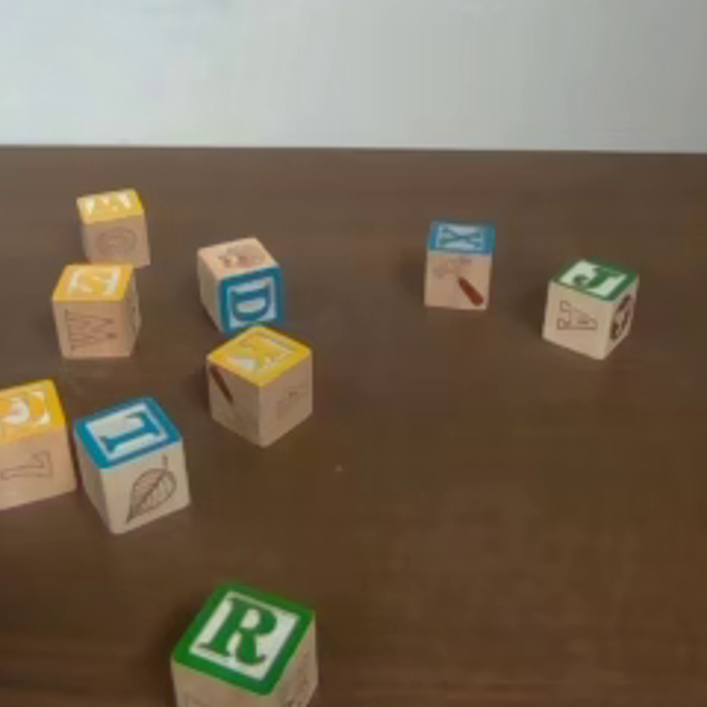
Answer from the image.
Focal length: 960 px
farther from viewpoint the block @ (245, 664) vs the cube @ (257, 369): cube
